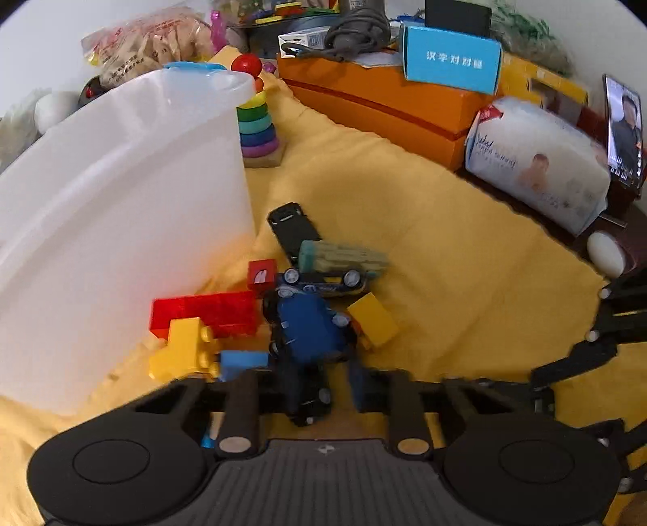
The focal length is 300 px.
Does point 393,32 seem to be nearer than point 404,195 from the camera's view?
No

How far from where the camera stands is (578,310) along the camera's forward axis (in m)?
0.174

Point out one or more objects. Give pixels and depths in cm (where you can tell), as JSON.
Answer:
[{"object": "blue toy truck", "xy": [309, 333], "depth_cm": 14.0}, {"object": "dark toy car", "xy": [309, 398]}, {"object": "tall white bin", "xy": [121, 202], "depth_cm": 11.8}]

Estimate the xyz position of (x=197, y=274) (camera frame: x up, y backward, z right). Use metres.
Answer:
(0.010, -0.198, -0.088)

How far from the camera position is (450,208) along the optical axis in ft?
0.783

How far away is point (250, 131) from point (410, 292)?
0.741 feet

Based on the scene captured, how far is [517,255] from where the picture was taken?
204 mm

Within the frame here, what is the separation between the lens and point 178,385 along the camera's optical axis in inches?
3.27

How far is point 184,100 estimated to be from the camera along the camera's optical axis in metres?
0.182

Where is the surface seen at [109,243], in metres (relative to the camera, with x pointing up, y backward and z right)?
(0.023, -0.125, -0.109)

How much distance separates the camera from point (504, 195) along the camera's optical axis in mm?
271

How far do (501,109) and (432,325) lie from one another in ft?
0.753

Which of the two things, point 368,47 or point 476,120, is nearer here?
point 476,120

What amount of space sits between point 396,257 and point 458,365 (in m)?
0.088

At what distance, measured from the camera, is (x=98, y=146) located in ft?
0.627

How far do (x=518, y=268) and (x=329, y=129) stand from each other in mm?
254

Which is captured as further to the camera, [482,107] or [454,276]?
[482,107]

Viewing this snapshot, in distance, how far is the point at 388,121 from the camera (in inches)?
11.72
